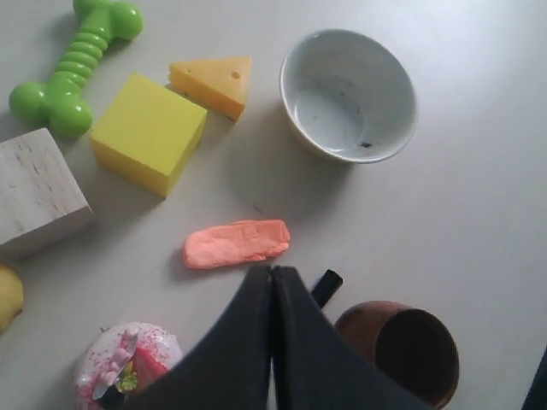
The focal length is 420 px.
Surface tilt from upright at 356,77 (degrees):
29
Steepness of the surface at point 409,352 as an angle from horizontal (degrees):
65
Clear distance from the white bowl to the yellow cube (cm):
6.6
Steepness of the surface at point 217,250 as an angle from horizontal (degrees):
8
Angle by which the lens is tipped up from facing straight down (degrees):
21
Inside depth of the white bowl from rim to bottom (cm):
4.7
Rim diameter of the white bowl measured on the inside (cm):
11.7
